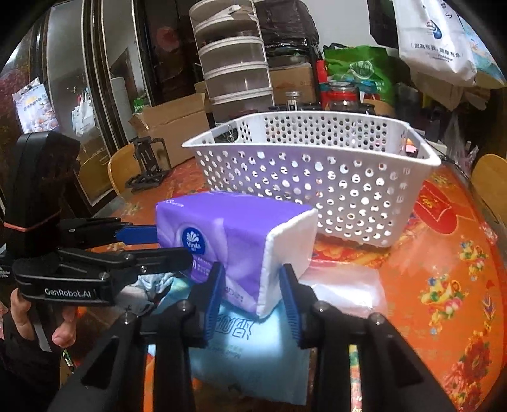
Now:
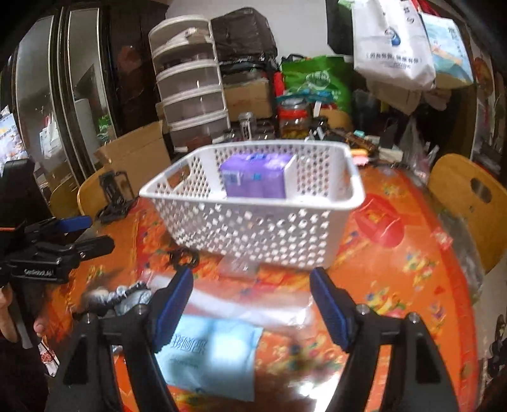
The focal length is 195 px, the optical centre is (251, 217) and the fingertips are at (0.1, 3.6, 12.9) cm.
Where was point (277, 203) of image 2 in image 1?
[356, 151]
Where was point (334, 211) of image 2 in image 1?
[415, 169]
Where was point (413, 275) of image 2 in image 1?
[468, 264]
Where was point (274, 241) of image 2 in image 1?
[343, 202]
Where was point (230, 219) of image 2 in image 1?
[295, 171]
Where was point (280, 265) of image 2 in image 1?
[341, 238]
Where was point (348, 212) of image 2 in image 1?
[428, 172]
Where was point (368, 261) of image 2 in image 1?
[428, 244]
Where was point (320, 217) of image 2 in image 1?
[400, 174]
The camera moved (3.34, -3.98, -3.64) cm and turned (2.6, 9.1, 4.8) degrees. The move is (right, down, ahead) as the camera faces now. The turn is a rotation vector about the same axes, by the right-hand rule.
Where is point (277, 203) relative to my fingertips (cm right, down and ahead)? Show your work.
Same point in image 1: (356, 151)
Lens distortion: too large to triangulate
Estimated depth ~ 18.4 cm
Right of the camera = (x - centre x) * depth / focal length = (277 - 251) * 18.4 / 195 = 2.5 cm
Down from the camera = (y - centre y) * depth / focal length = (203 - 217) * 18.4 / 195 = -1.3 cm
Offset = (right, down, depth) - fingertips = (2.5, -1.3, 18.4) - (0.1, 3.6, 12.9) = (2.4, -4.9, 5.5) cm
Is that point where the fingertips would close? no
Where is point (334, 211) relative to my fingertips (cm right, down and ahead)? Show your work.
Same point in image 1: (415, 169)
Lens distortion: too large to triangulate
Estimated depth ~ 17.2 cm
Right of the camera ~ 7.8 cm
Down from the camera ~ -0.6 cm
Offset = (right, down, depth) - fingertips = (7.8, -0.6, 17.2) - (0.1, 3.6, 12.9) = (7.7, -4.2, 4.3) cm
Is that point where the fingertips would close? no
